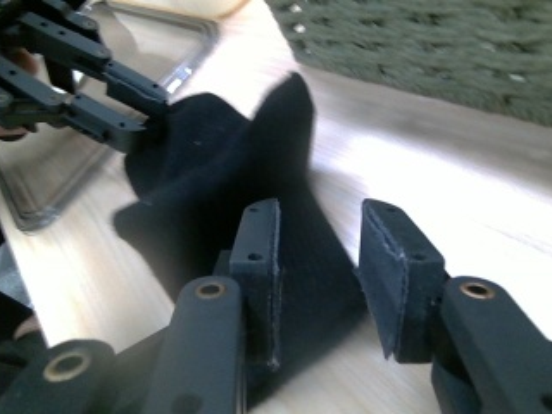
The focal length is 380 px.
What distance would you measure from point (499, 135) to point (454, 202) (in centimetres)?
3.2

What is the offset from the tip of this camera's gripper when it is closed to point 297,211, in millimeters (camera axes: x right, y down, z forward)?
(-3, -6, 46)

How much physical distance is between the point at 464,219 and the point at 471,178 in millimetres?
17

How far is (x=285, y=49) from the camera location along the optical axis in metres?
0.230

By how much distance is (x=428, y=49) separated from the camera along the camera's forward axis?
14.0 cm

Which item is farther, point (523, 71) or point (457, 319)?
point (523, 71)

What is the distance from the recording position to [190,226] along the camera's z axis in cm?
15.7

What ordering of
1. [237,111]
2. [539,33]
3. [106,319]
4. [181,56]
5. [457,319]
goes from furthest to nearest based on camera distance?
[181,56] > [237,111] > [106,319] > [539,33] > [457,319]

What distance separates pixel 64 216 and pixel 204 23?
0.177m

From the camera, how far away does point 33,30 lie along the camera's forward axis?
21.5 centimetres

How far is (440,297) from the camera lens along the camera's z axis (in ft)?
0.228

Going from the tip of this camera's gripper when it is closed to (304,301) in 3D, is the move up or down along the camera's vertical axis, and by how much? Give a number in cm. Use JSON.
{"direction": "down", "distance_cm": 2.5}

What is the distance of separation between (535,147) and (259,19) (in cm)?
20.1

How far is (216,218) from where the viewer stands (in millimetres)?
160

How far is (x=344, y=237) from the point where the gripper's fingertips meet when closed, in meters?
0.034

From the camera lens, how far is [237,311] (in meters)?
0.063

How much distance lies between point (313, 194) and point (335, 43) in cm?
7.5

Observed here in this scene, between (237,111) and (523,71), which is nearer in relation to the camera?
(523,71)

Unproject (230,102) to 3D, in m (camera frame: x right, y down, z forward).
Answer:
(-0.027, -0.063, 0.227)

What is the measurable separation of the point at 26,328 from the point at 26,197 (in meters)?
0.136

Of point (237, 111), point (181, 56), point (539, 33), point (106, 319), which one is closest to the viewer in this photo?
point (539, 33)

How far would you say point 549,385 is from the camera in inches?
1.82

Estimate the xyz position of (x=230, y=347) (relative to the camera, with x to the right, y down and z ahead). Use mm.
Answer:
(-7, 21, 55)

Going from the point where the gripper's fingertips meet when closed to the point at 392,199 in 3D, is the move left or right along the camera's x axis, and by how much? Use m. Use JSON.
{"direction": "right", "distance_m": 0.033}

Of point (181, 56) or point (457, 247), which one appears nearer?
point (457, 247)

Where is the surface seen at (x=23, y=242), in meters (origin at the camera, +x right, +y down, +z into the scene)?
(-0.170, 0.024, 0.255)

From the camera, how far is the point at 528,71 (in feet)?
0.390
